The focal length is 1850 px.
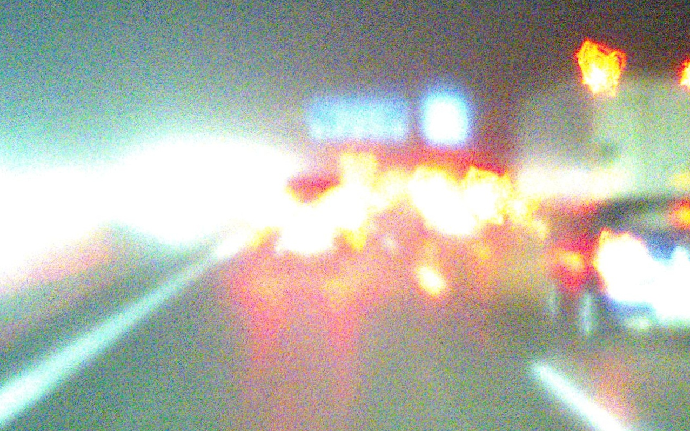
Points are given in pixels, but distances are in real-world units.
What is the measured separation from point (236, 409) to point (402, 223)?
673 inches

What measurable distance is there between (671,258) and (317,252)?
1385cm

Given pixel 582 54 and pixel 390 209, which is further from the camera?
pixel 582 54

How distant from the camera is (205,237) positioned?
96.7ft

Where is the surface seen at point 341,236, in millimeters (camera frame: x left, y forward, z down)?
(55, 29411, 335)

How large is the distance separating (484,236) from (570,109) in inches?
340

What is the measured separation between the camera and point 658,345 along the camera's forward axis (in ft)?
51.8

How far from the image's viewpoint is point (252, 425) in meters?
11.6

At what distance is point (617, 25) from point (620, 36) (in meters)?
0.30

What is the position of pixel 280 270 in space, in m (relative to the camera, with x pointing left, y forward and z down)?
(1.04, 29.50, 0.87)

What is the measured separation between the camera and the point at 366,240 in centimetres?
2958

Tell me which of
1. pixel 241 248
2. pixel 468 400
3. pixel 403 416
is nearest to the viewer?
pixel 403 416

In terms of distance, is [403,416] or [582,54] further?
[582,54]

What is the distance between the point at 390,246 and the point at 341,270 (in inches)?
34.4

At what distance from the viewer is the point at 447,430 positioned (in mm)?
11674

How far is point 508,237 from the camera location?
49.0 metres

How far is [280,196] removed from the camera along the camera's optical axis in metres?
29.5

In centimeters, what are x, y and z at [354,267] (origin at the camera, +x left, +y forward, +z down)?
(-15, 2946, 82)

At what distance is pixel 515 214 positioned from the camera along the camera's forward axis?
49.1 m

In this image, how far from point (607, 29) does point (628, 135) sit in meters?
2.36

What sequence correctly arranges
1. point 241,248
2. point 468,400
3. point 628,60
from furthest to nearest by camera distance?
point 628,60 > point 241,248 > point 468,400

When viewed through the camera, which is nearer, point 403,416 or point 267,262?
point 403,416

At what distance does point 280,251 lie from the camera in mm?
29564
